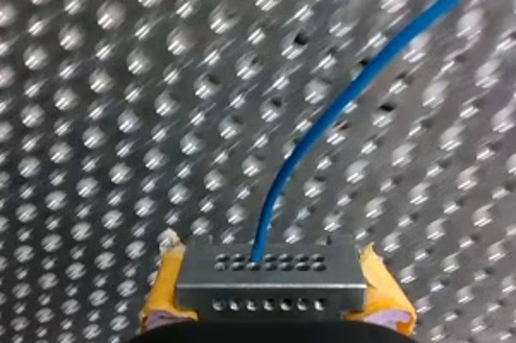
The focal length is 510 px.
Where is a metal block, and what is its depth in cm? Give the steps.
Position in the image: (306, 285)
Edge pixels: (178, 280), (364, 278)
Apparent size = sqrt((364 - 178)^2 + (280 - 278)^2) = 186 px
True size ≈ 4.0 cm
Distance from the camera = focal length * true size / apparent size = 510 * 4.0 / 186 = 11.0 cm
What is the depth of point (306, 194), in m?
0.229
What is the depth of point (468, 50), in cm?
18.8
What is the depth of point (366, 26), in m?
0.189
